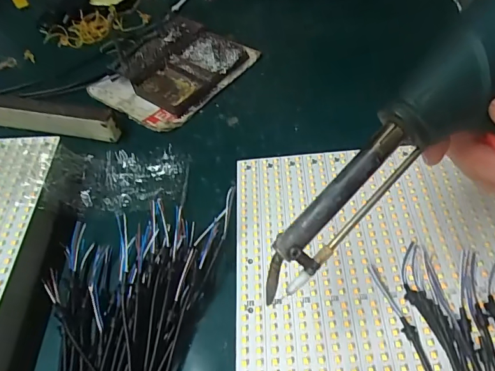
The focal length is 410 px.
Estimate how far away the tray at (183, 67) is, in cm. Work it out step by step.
Endpoints: (86, 90), (259, 52)
Physical span ≈ 18.3 cm
Span in pixels = √((259 − 86)² + (90 − 52)²) = 177 px
Depth = focal length × physical span / span in pixels = 410 × 18.3 / 177 = 42.4 cm
